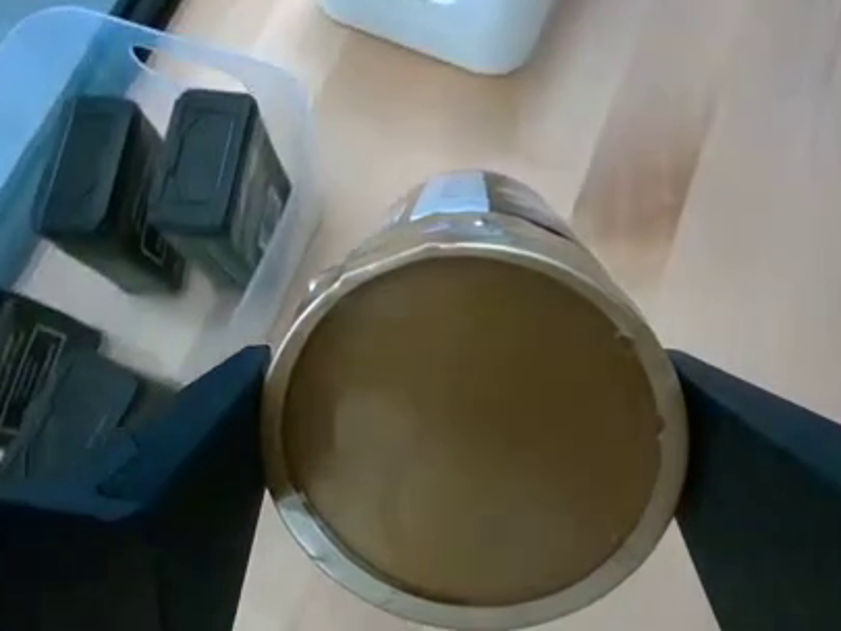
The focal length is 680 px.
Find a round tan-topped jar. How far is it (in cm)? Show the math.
Position in the image: (462, 434)
Endpoints: (329, 272), (618, 582)
Size in the image = sqrt((618 - 329)^2 + (582 - 272)^2) = 424 px
Physical size: about 5.6 cm
Distance from the camera = focal length * physical size / size in the image = 680 * 5.6 / 424 = 9.0 cm
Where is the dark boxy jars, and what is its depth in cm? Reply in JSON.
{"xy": [219, 185], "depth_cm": 24.3}
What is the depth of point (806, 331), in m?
0.292
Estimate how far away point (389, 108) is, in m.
0.344
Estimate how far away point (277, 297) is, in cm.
31.0
